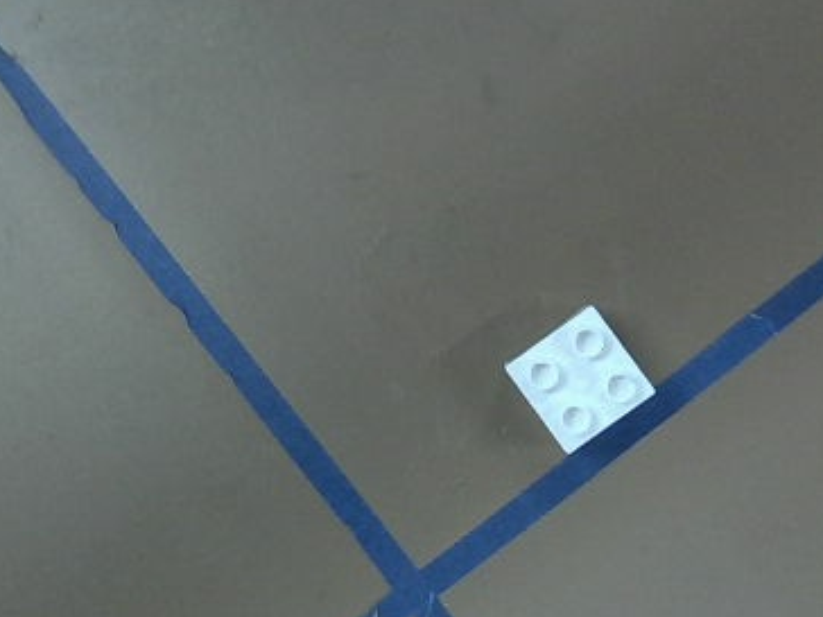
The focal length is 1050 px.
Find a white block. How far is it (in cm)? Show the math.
Pixel: (582, 383)
Endpoints: (535, 412), (623, 347)
Span in pixels = √((623 − 535)² + (412 − 347)²) = 109 px
Real span ≈ 3.2 cm
Depth = focal length × real span ÷ span in pixels = 1050 × 3.2 ÷ 109 = 30.8 cm
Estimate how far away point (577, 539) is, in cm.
32.5
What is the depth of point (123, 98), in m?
0.33
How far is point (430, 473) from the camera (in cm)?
32.8
